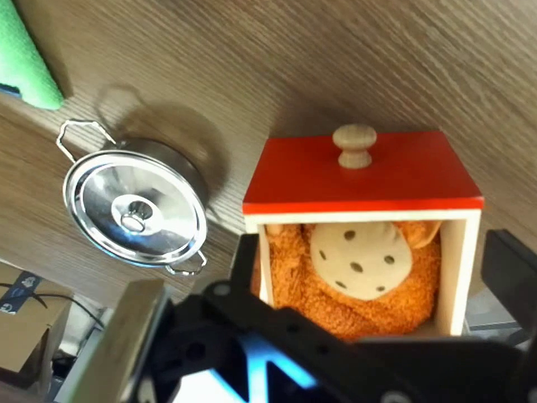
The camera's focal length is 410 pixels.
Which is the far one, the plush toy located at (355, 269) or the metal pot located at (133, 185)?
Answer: Looks like the metal pot.
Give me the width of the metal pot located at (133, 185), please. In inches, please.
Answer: 3.8 in or so.
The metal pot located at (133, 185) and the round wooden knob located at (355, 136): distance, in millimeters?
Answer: About 152 mm apart.
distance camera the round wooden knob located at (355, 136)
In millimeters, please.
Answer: Roughly 219 mm from the viewpoint.
